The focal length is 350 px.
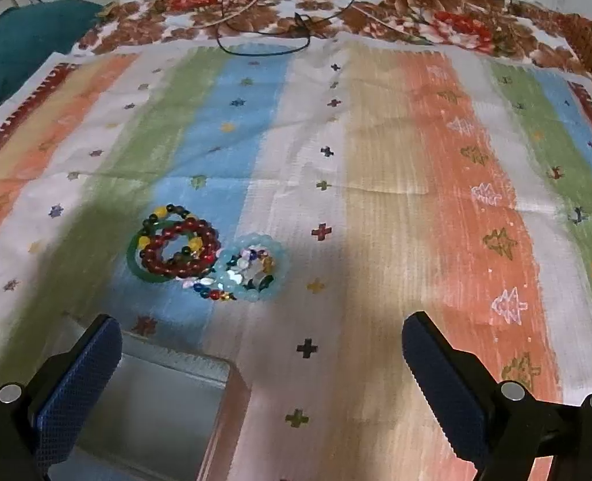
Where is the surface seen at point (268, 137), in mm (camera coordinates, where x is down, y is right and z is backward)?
(-128, -34, -428)

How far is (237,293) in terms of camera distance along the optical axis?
30.6 cm

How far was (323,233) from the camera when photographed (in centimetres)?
33.9

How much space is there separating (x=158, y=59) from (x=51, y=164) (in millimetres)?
324

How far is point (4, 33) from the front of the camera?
589 mm

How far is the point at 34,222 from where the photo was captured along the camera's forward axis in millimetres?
363

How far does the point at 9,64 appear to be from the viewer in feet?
1.84

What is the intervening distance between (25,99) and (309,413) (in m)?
0.85

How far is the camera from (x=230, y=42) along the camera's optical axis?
2.087 feet

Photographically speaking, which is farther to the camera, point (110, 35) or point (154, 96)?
point (110, 35)

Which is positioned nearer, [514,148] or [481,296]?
[481,296]

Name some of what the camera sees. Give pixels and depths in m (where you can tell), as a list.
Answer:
- tin [153, 428]: 0.231 m
- bracelets [176, 246]

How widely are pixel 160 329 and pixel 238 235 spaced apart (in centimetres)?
11.9

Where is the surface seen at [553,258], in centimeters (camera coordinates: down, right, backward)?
(2.4, 28.2, -31.0)

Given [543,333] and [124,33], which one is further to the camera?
[124,33]

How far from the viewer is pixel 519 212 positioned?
349 mm

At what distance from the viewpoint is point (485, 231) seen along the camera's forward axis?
13.14 inches

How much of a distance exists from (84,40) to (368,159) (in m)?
0.85
